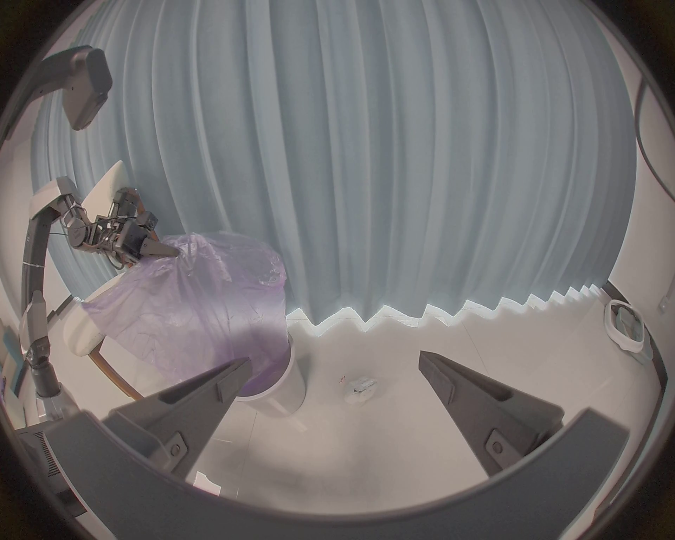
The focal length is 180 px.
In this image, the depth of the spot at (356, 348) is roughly 64.3 centimeters.
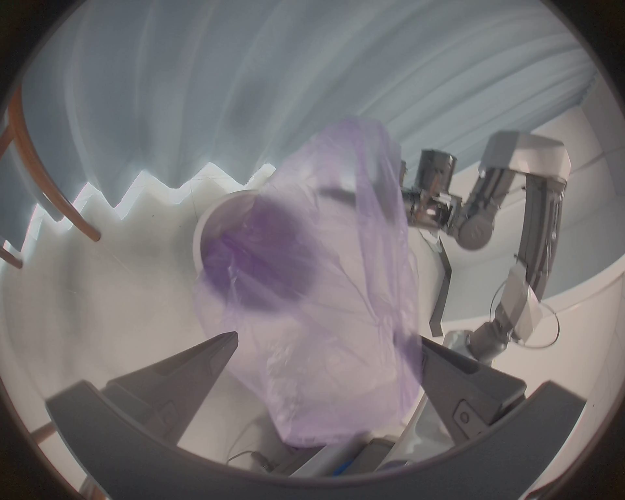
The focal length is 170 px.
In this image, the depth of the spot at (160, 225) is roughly 35.4 centimeters.
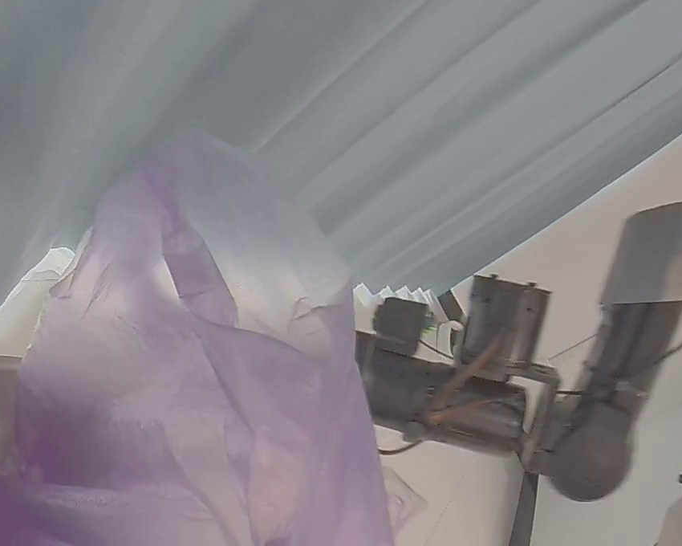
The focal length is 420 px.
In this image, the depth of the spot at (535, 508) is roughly 158.5 centimeters.
